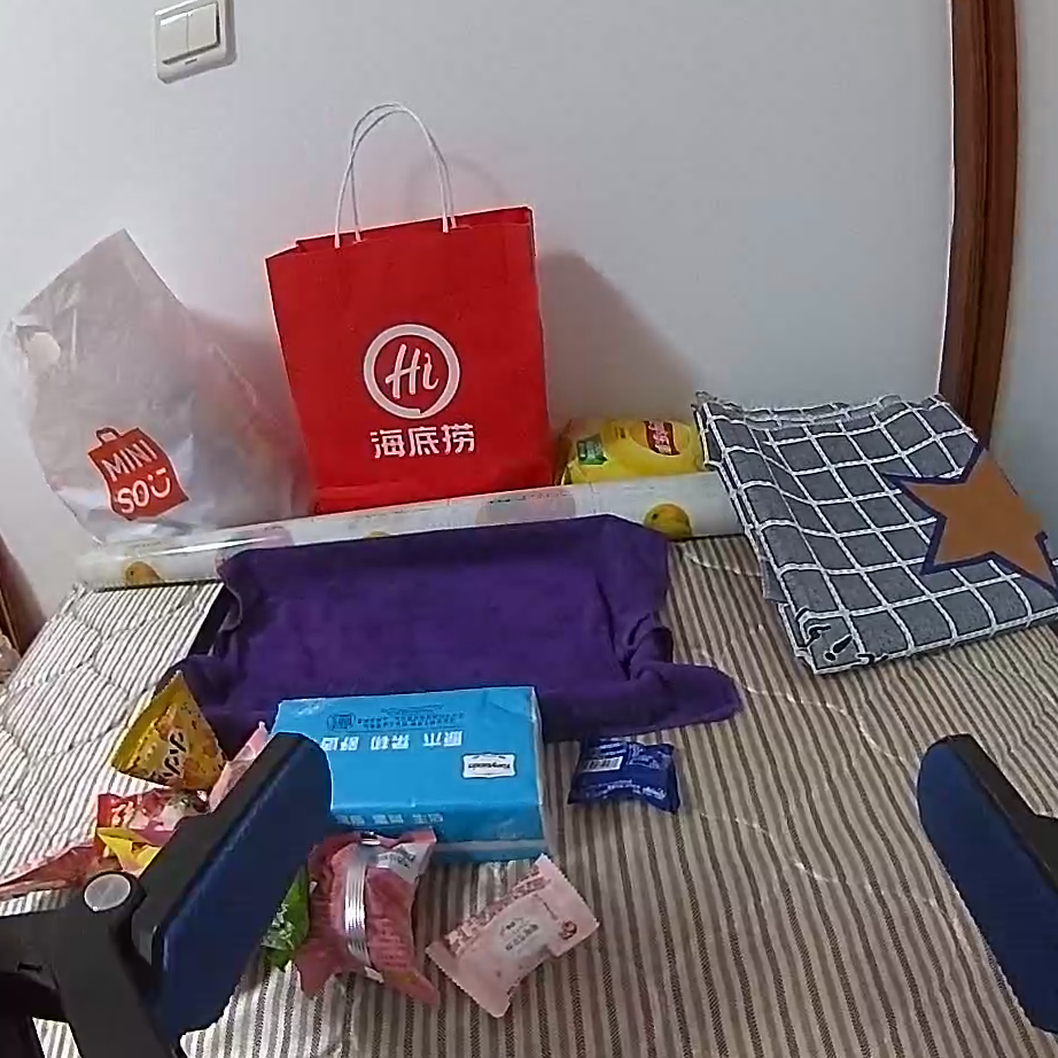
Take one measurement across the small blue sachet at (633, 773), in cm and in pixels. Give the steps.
Physical size ≈ 5.9 cm
Edge pixels: (575, 768), (677, 778)
Apparent size = √((677 - 575)² + (778 - 768)²) = 102 px
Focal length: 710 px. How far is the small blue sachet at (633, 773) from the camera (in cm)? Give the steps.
Depth = focal length × physical size / apparent size = 710 × 5.9 / 102 = 41.1 cm
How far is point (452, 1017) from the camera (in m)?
0.27
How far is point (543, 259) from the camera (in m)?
0.65
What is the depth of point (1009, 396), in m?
0.68
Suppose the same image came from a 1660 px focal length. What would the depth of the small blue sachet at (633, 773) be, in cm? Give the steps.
Depth = focal length × physical size / apparent size = 1660 × 5.9 / 102 = 96.0 cm
